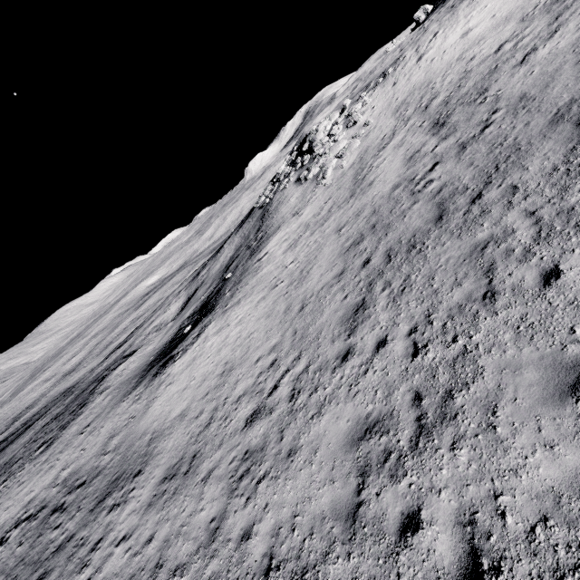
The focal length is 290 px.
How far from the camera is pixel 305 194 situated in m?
22.5

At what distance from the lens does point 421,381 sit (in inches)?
267

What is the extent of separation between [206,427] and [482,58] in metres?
22.7

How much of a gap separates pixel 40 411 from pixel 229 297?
74.9m

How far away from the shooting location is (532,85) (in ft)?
37.1

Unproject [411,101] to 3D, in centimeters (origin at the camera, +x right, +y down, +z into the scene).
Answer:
(767, -1189, 1825)

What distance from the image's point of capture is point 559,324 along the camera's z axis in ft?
18.6

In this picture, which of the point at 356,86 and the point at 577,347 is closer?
the point at 577,347

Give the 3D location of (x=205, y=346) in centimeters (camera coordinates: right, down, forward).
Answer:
(-473, 316, 1619)

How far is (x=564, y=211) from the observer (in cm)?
714

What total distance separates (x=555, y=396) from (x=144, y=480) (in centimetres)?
1325

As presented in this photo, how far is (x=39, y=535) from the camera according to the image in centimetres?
1297

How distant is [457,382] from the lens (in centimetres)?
622

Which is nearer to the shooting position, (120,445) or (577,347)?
(577,347)

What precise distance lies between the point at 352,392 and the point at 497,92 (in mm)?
14376

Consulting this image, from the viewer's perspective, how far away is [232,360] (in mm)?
13438

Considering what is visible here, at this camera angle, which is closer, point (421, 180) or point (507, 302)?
point (507, 302)

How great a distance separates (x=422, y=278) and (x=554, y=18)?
49.2ft

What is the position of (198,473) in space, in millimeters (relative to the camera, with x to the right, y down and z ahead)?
(-3058, 6101, 9641)

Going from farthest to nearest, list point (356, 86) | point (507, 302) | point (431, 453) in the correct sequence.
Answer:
point (356, 86) > point (507, 302) > point (431, 453)

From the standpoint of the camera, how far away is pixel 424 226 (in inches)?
412

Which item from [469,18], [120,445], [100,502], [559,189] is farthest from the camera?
[469,18]

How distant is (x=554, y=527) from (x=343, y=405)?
4390 mm
